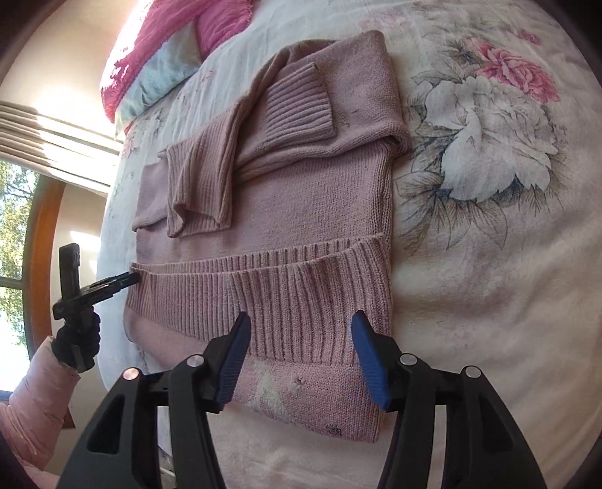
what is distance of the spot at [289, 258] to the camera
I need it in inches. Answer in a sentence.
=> Measured from the camera, the spot at [289, 258] is 7.2 inches away.
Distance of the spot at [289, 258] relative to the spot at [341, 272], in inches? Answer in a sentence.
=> The actual distance between the spot at [341, 272] and the spot at [289, 258] is close to 1.8 inches.
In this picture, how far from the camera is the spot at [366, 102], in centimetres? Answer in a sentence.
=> Seen from the camera, the spot at [366, 102] lies at a depth of 16.1 centimetres.
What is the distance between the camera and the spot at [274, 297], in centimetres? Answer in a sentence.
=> The spot at [274, 297] appears at a camera distance of 18.3 centimetres.
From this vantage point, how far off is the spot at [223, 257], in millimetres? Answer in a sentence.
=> The spot at [223, 257] lies at roughly 226 millimetres from the camera.
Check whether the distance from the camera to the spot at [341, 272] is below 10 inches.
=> yes
